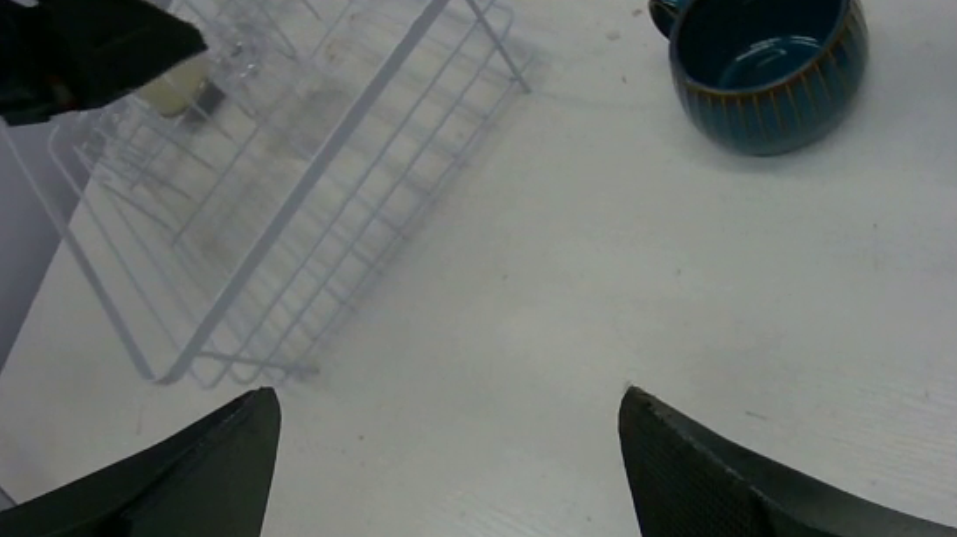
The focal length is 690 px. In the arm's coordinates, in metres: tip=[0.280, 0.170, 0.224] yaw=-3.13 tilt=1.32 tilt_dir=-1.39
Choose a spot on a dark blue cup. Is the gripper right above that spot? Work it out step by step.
Dark blue cup: at (770, 42)
Going straight down, the gripper lands at: (697, 494)
Gap right in the image ≈ 0.071 m
Gap up in the image ≈ 0.219 m
Image right, in the arm's axes = (cos(yaw), sin(yaw)) = (cos(-3.13), sin(-3.13)) = (-1.000, -0.012)
Image up, in the arm's axes = (-sin(yaw), cos(yaw)) = (0.012, -1.000)
Move = gap right × image right + gap up × image up = 0.071 × (-1.000, -0.012) + 0.219 × (0.012, -1.000) = (-0.068, -0.220) m
Target = tip + move = (0.280, 0.170) + (-0.068, -0.220) = (0.212, -0.050) m
Length of the move = √((-0.068)² + (-0.220)²) = 0.230 m
Lined up (within 0.02 m)? 0.230 ≥ 0.02, so no
